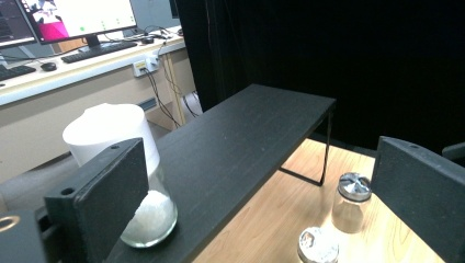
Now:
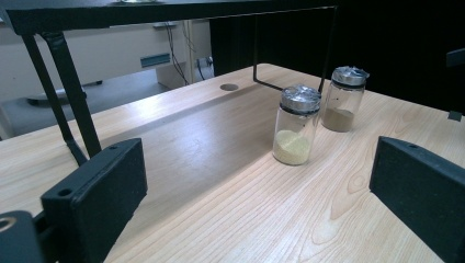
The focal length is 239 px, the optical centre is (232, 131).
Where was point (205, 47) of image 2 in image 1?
[189, 83]
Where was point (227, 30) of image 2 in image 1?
[209, 69]
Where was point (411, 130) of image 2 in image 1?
hidden
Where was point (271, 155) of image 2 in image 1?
out of view
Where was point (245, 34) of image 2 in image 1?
[228, 73]
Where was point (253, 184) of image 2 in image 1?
out of view
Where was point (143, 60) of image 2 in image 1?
hidden
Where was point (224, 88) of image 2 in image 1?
hidden
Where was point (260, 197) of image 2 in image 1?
out of view
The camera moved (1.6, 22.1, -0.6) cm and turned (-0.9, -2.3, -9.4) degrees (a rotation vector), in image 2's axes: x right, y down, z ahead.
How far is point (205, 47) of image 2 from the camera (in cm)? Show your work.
Same point in image 1: (189, 83)
Lens distortion: small
With the camera's turn undone = (189, 83) rotated by (0.9, 2.3, 9.4) degrees = (207, 74)
Parallax in y = 74 - 47 = 27 px
Pixels from centre = 74 - 131 = -57 px
Depth = (focal length × move down - pixels from centre × move ahead) / parallax = (239 × 22.1 - (-57) × (-0.6)) / 27 = (5281.9 - 34.2) / 27 = 5247.7 / 27 = 194.4 cm
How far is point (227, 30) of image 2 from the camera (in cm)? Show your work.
Same point in image 1: (209, 69)
Lens distortion: small
With the camera's turn undone = (209, 69) rotated by (0.9, 2.3, 9.4) degrees = (229, 63)
Parallax in y = 63 - 30 = 33 px
Pixels from centre = 63 - 131 = -68 px
Depth = (focal length × move down - pixels from centre × move ahead) / parallax = (239 × 22.1 - (-68) × (-0.6)) / 33 = (5281.9 - 40.8) / 33 = 5241.1 / 33 = 158.8 cm
